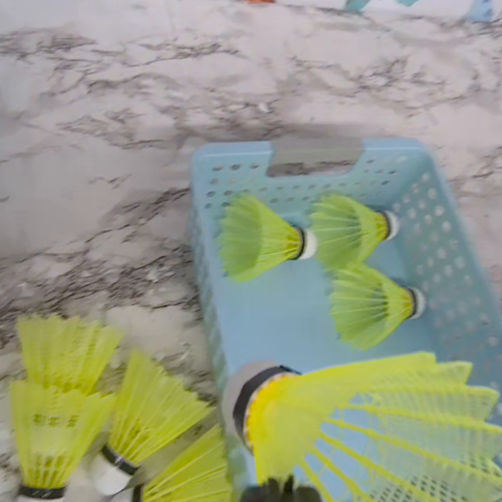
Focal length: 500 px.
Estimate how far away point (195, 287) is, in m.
0.402
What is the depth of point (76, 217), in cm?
39.8
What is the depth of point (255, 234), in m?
0.381
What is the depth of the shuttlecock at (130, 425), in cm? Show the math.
Physical span ≈ 7.8 cm
Opposite edges: (89, 474), (174, 376)
Span in the image = √((174 − 89)² + (474 − 376)²) = 130 px
Distance from the camera = focal length × physical span ÷ span in the image = 500 × 7.8 ÷ 130 = 30.0 cm
